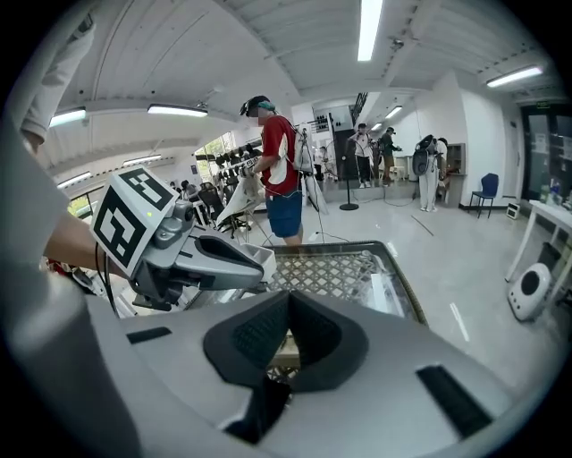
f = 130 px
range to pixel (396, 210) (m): 2.16
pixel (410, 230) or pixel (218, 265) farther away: pixel (410, 230)
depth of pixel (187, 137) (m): 3.17
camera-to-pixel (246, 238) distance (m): 2.29
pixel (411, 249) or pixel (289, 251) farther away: pixel (411, 249)
